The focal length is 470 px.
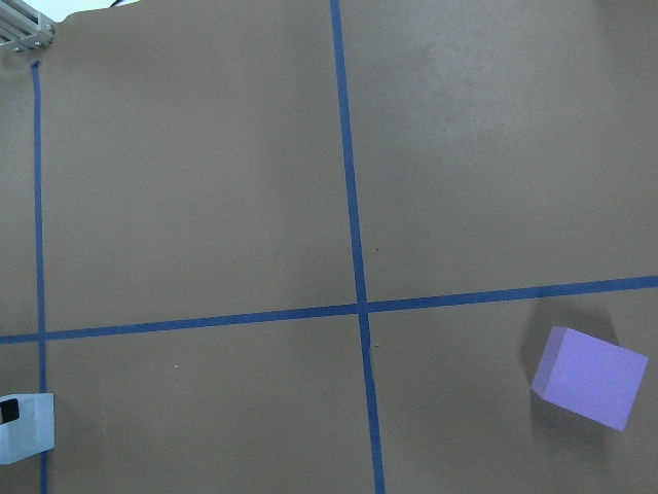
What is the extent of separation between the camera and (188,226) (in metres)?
0.537

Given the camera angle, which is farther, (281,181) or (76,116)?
(76,116)

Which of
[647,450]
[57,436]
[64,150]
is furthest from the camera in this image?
[64,150]

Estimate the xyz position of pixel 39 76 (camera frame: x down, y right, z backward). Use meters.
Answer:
(-0.219, -0.375, -0.613)

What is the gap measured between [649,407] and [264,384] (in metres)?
0.355

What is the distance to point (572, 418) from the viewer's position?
0.423m

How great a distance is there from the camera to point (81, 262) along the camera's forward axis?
0.566 m

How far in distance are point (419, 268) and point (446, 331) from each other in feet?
0.218

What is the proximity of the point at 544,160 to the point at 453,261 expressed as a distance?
0.424 ft

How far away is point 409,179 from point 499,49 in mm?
157

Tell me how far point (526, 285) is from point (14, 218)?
605 millimetres

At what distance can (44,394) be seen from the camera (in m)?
0.544

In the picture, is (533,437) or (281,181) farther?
(281,181)

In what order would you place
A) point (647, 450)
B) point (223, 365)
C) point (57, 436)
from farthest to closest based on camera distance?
point (57, 436)
point (223, 365)
point (647, 450)

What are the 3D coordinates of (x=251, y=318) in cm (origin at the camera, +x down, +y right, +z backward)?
(7.8, -8.3, -50.7)

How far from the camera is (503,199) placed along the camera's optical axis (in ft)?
1.505

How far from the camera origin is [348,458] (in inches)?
18.37

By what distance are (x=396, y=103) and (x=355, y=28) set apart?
99 mm

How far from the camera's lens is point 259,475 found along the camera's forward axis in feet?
1.595

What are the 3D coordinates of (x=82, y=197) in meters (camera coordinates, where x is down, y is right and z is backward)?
(-0.059, -0.299, -0.576)

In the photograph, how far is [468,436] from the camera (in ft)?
1.450

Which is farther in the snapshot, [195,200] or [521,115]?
[195,200]

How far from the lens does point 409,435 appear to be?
0.455 metres
